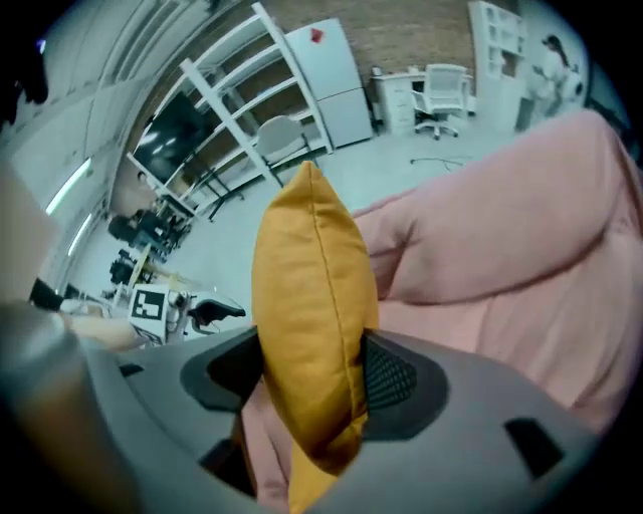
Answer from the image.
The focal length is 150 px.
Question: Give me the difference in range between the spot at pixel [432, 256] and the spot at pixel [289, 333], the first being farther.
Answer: 0.100 m

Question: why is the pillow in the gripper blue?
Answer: it's not blue, it's yellow

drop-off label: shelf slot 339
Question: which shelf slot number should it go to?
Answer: slot 339

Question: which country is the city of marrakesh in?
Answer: morocco

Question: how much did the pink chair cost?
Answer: can't tell from the photo

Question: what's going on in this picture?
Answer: a gripper is holding a yellow cushion next to a pink padded seat, in a big room with white shelves, desks and a brick wall.

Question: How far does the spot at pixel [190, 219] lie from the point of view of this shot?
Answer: 2.758 m

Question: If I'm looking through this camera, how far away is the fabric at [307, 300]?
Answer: 0.077 m

